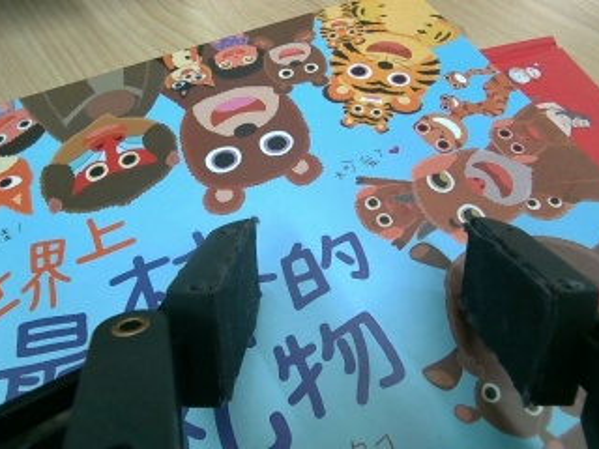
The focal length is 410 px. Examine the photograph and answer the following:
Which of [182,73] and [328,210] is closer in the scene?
[328,210]

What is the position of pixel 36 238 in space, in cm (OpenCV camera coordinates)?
(-7.8, 0.4, 12.7)

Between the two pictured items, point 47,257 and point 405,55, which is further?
point 405,55

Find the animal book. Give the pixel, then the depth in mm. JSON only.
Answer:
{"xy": [307, 188], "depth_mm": 128}

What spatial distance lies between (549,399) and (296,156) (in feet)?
0.317

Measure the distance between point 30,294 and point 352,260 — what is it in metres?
0.090

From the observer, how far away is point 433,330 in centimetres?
10.1

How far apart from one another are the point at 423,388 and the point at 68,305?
0.096 metres

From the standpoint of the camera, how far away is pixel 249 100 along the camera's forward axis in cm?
15.1

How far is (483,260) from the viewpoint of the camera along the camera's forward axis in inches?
3.20

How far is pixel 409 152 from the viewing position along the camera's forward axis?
0.432 ft

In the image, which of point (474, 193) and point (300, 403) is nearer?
point (300, 403)

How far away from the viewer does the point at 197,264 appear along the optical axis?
7.3cm

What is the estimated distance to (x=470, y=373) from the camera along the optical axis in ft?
0.312

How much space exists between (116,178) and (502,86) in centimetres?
13.8

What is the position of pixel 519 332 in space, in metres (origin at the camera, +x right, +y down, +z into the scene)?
(0.039, 0.019, 0.070)

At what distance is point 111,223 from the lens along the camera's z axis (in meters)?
0.128

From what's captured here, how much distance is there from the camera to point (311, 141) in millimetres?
138
